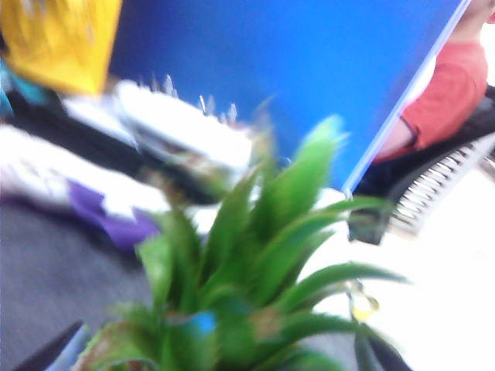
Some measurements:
Operator: What's the depth to the gray bag at column 46, row 270? Answer in a sentence.
Robot: I'd estimate 26 cm.
Operator: I need to center on the gray bag at column 46, row 270. Shift left or right? Tell me briefly.
Robot: Left, no doubt.
